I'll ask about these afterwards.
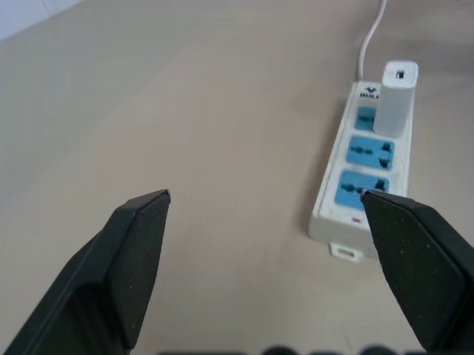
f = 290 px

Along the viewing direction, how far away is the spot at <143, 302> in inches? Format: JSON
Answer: {"estimate_in": 3}
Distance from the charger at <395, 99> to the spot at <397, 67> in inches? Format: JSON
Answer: {"estimate_in": 1}
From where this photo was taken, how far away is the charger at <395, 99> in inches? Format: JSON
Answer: {"estimate_in": 8}
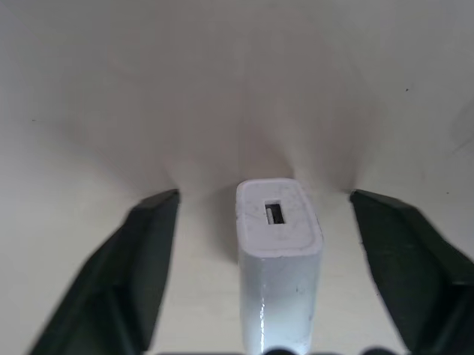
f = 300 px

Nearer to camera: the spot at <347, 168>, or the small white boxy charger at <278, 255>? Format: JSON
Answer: {"estimate": "small white boxy charger at <278, 255>"}
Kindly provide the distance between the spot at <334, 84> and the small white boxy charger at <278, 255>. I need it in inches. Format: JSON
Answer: {"estimate_in": 2}
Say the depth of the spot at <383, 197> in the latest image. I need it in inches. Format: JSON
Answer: {"estimate_in": 3}
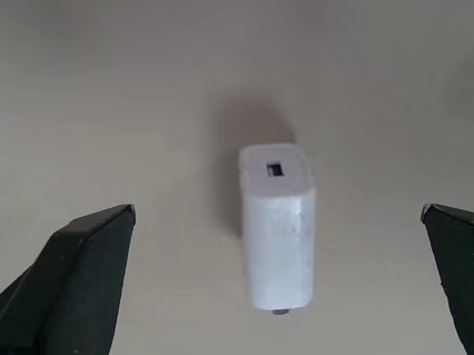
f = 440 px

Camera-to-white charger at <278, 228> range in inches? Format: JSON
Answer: {"estimate_in": 5}
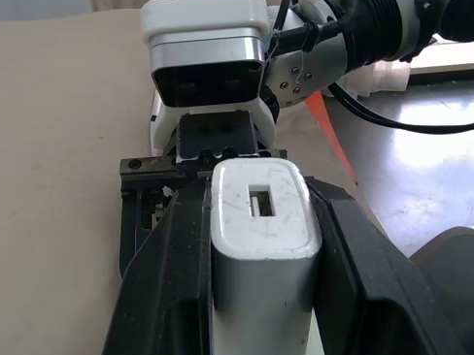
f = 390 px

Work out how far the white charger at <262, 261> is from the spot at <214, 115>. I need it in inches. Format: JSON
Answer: {"estimate_in": 5}
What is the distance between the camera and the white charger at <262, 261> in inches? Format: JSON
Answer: {"estimate_in": 3}
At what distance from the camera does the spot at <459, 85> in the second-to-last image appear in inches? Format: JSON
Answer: {"estimate_in": 6}
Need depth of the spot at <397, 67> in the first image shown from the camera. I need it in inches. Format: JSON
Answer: {"estimate_in": 9}
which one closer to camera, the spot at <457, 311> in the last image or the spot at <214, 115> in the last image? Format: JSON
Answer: {"estimate": "spot at <214, 115> in the last image"}
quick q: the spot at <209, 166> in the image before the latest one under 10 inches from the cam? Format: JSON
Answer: {"estimate": true}
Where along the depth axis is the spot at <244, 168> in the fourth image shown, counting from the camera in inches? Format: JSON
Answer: {"estimate_in": 4}
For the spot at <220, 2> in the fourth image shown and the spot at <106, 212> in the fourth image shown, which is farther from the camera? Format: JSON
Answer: {"estimate": "spot at <106, 212> in the fourth image shown"}
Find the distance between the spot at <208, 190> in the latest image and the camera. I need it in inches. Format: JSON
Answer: {"estimate_in": 3}
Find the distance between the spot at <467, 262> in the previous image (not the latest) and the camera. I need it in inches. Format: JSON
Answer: {"estimate_in": 3}
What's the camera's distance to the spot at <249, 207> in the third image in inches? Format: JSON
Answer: {"estimate_in": 5}
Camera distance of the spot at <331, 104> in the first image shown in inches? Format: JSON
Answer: {"estimate_in": 13}
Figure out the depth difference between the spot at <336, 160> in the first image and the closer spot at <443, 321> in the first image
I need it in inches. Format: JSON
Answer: {"estimate_in": 6}
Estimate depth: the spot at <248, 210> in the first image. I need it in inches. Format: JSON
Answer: {"estimate_in": 9}
